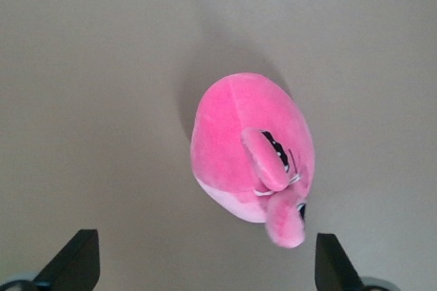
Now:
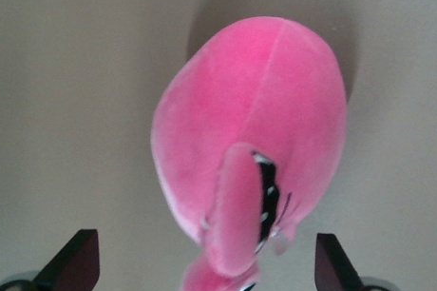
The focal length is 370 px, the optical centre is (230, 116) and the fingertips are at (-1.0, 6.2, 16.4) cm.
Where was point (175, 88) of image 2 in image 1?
[196, 145]
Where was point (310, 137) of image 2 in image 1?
[278, 115]
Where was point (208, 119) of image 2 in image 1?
[224, 139]
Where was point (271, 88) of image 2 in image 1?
[243, 106]
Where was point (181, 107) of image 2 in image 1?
[207, 147]
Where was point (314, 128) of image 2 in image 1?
[278, 111]
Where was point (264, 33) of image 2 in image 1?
[223, 86]
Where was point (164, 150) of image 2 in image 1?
[212, 175]
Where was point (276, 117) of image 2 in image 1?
[254, 116]
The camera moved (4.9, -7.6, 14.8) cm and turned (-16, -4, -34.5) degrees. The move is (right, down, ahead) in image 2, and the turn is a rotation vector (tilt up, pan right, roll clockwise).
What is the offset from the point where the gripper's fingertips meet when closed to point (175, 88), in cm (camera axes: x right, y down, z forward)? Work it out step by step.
Match in image 1: (196, 145)
Lens distortion: small
With the camera's turn undone = (196, 145) rotated by (16, 4, 34.5) degrees = (240, 30)
Parallax in x = 240 - 175 = 65 px
Pixels from centre = 240 - 230 = 10 px
Depth = (focal length · move right - pixels from centre · move ahead) / parallax = (370 · 4.9 - 10 · 14.8) / 65 = (1813 - 148) / 65 = 1665 / 65 = 25.6 cm
Right of the camera = (x - centre x) · depth / focal length = (175 - 230) · 25.6 / 370 = -3.8 cm
Down from the camera = (y - centre y) · depth / focal length = (88 - 116) · 25.6 / 370 = -1.9 cm
Offset = (right, down, depth) - fingertips = (-3.8, -1.9, 25.6) - (-1.0, 6.2, 16.4) = (-2.8, -8.1, 9.2) cm
Between the fingers? no
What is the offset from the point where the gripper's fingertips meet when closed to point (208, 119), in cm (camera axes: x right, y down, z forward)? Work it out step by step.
Match in image 1: (224, 139)
Lens distortion: small
With the camera's turn undone = (224, 139) rotated by (16, 4, 34.5) degrees = (267, 41)
Parallax in y = 41 - 119 = -78 px
Pixels from centre = 41 - 116 = -75 px
Depth = (focal length · move down - pixels from centre · move ahead) / parallax = (370 · (-7.6) - (-75) · 14.8) / (-78) = (-2812 - (-1110)) / (-78) = -1702 / (-78) = 21.8 cm
Right of the camera = (x - centre x) · depth / focal length = (208 - 230) · 21.8 / 370 = -1.3 cm
Down from the camera = (y - centre y) · depth / focal length = (119 - 116) · 21.8 / 370 = 0.2 cm
Offset = (right, down, depth) - fingertips = (-1.3, 0.2, 21.8) - (-1.0, 6.2, 16.4) = (-0.3, -6.0, 5.4) cm
Between the fingers? no
